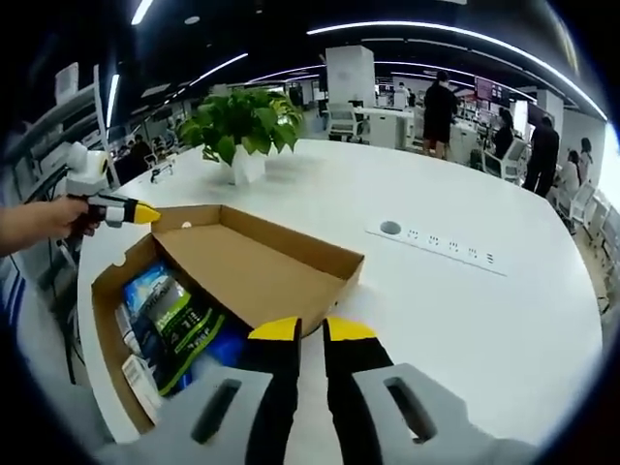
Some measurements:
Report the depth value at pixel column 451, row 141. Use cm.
200.6 cm
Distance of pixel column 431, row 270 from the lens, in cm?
27.2 cm
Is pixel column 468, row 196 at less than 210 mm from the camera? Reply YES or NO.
NO
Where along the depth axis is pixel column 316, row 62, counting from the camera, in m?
4.413 m
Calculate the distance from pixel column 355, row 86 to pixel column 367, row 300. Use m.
5.621 m
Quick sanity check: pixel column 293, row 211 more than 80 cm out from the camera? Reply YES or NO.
NO
